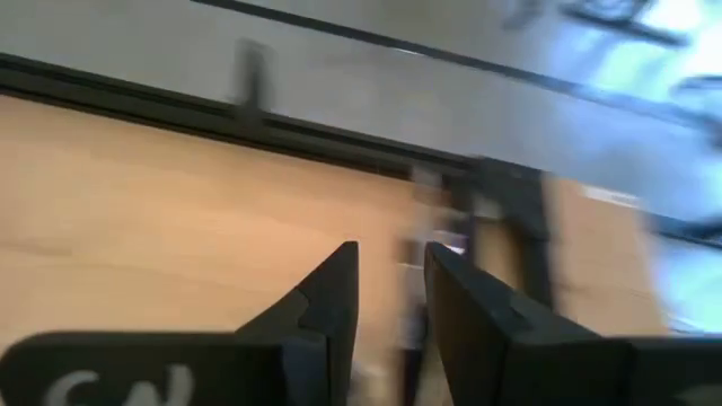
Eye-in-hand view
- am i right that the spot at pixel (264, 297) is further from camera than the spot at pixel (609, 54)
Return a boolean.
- False
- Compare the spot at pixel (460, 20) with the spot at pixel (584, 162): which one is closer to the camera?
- The spot at pixel (584, 162)
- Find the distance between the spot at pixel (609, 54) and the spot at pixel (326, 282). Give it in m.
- 2.52 m
